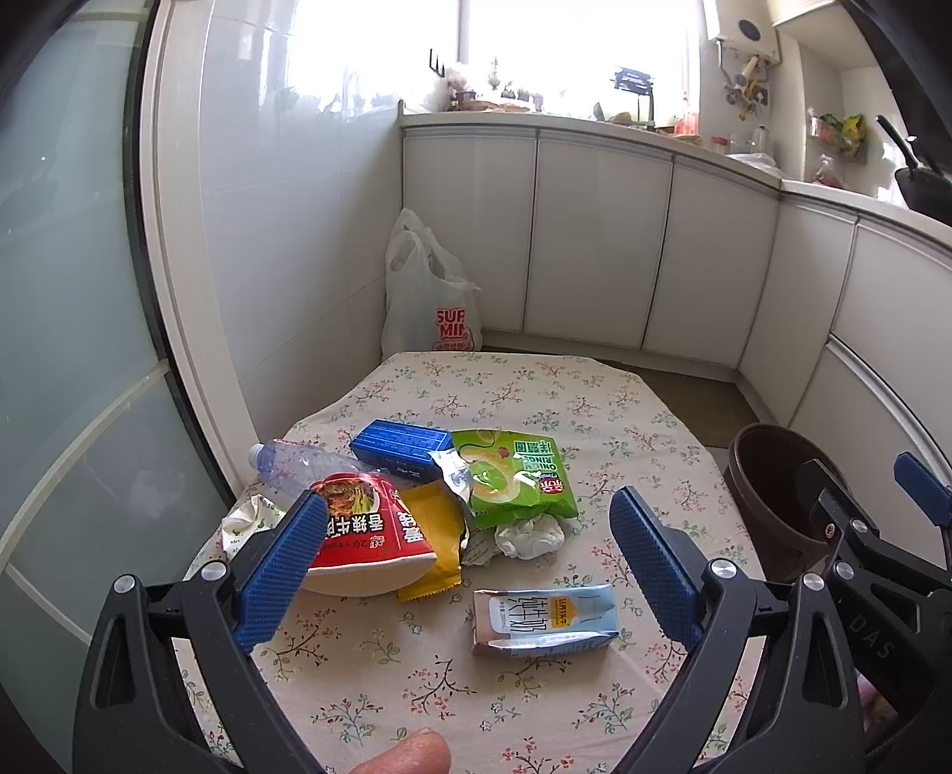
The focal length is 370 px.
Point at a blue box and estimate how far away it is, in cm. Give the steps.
Location: (399, 444)
Edge pixels: (395, 475), (405, 424)
Span in pixels = √((405 - 395)² + (475 - 424)²) = 52 px
Actual span ≈ 6.0 cm
Distance = focal length · actual span / span in pixels = 370 · 6.0 / 52 = 42.7 cm
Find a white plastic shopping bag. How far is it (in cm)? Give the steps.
Location: (429, 298)
Edge pixels: (385, 285), (474, 283)
Span in pixels = √((474 - 385)² + (285 - 283)²) = 89 px
Actual span ≈ 24.6 cm
Distance = focal length · actual span / span in pixels = 370 · 24.6 / 89 = 102.3 cm
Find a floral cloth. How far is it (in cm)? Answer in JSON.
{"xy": [536, 393], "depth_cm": 57.7}
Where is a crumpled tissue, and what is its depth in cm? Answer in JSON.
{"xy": [527, 536], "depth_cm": 31.8}
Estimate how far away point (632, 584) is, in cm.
29.9
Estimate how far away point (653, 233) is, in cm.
91.6
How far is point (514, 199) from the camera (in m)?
0.95
